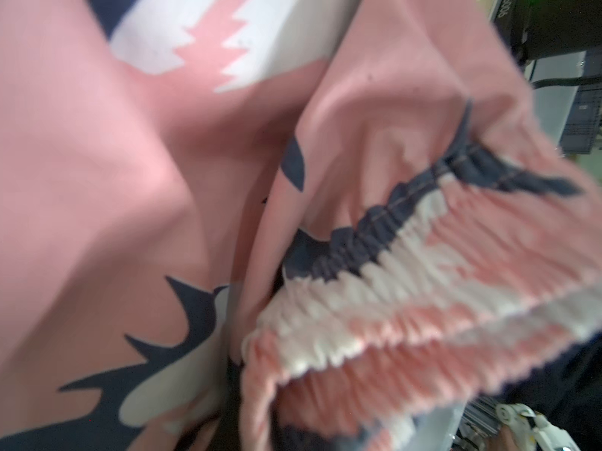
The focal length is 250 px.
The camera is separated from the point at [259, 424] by 2.4 in.
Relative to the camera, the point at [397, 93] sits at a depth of 2.5 in.
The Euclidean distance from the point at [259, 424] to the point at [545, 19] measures 13.8 in.
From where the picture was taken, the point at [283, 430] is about 2.4 in away.
